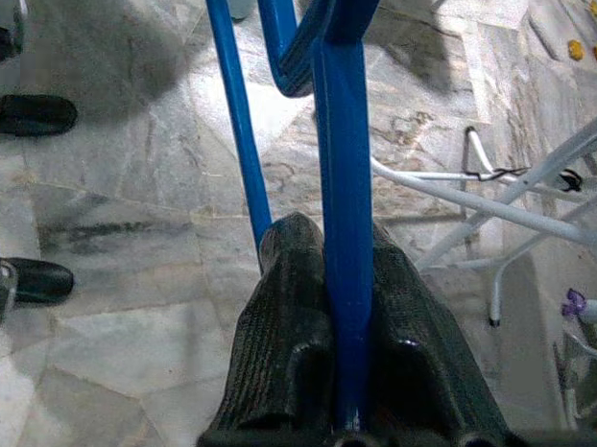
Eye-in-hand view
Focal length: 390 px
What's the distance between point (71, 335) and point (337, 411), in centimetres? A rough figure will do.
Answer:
My estimate is 70 cm.
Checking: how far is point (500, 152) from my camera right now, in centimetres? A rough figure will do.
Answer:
122 cm from the camera.
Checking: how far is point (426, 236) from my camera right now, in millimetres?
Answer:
Point (426, 236) sits about 1012 mm away.
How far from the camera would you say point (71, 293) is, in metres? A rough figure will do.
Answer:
0.64 m.
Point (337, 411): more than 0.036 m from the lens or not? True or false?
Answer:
True.
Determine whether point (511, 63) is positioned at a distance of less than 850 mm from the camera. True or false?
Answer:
False.
